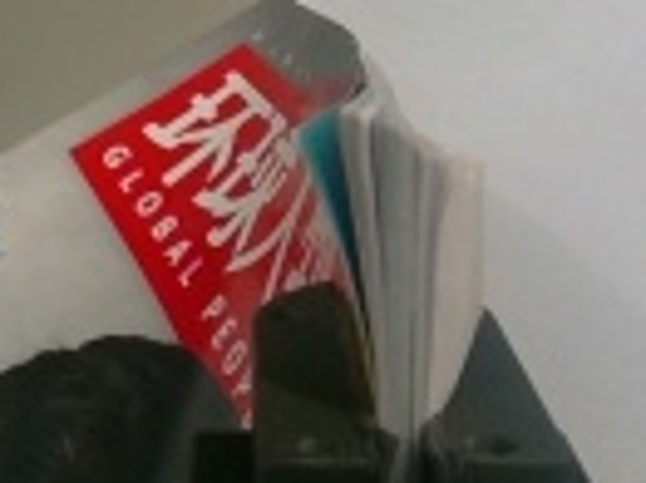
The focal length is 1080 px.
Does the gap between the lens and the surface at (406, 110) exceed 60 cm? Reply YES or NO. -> NO.
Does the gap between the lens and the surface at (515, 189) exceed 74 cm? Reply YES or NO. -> NO.
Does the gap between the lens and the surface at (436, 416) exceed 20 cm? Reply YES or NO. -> NO.
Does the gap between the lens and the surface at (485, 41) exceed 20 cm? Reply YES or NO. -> YES.
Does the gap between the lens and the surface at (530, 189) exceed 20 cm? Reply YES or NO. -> YES.
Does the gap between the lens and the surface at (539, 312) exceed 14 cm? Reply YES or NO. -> YES.
